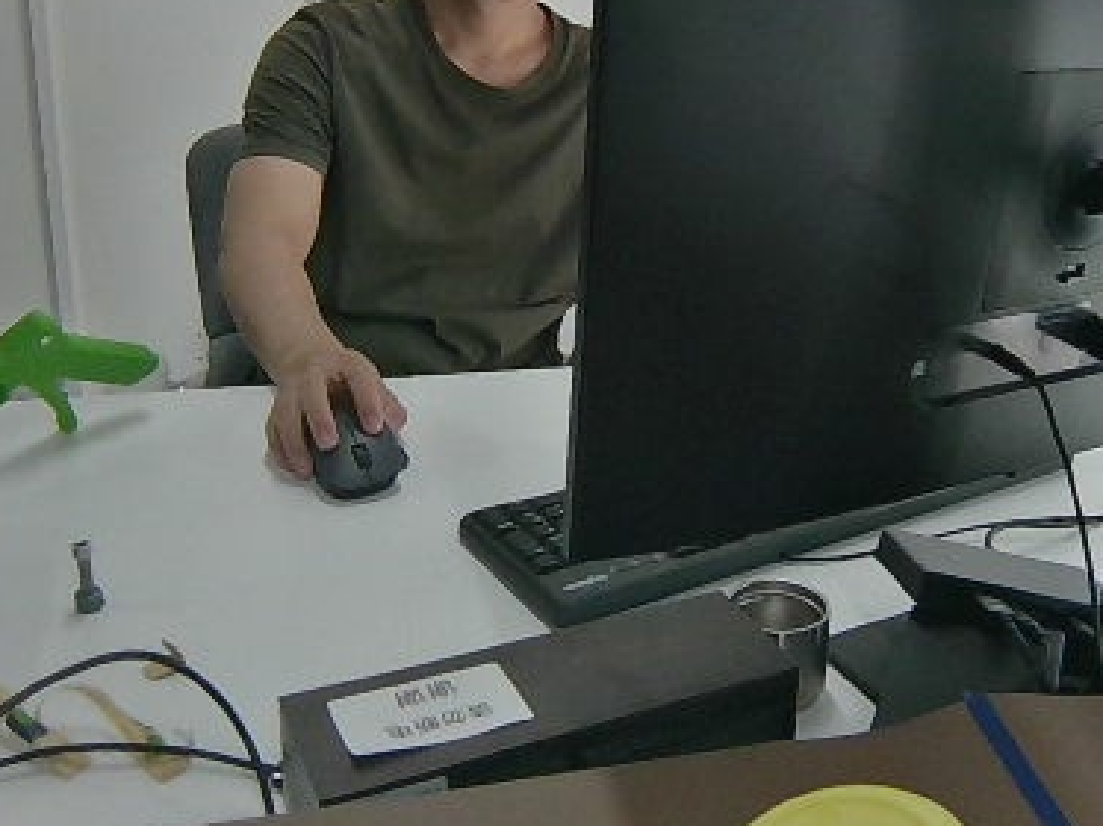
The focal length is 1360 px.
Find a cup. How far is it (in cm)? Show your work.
Pixel: (783, 609)
Opposite edges: (766, 579), (824, 678)
Span in pixels = √((824 − 766)² + (678 − 579)²) = 115 px
Real span ≈ 6.1 cm
Distance = focal length × real span ÷ span in pixels = 1360 × 6.1 ÷ 115 = 72.1 cm
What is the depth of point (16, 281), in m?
2.21
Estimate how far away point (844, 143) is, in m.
0.59
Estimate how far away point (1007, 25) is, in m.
0.62
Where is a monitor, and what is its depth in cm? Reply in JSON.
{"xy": [877, 48], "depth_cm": 58.8}
